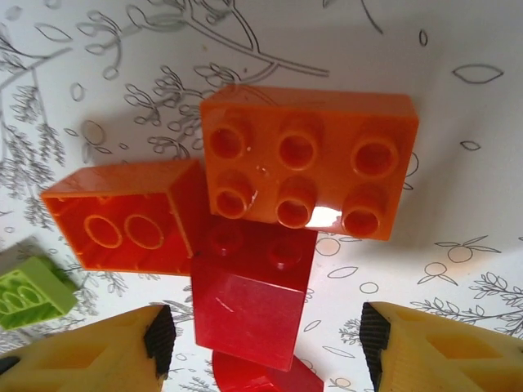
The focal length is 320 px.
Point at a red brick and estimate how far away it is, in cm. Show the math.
Location: (249, 315)
Endpoints: (191, 281), (304, 302)
Size in the image = √((304 - 191)² + (302 - 281)²) = 115 px
Real size ≈ 3.2 cm
Depth = focal length · real size / size in the image = 320 · 3.2 / 115 = 8.9 cm
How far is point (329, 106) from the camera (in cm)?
7.0
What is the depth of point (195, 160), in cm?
10.0
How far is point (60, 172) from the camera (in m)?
0.123
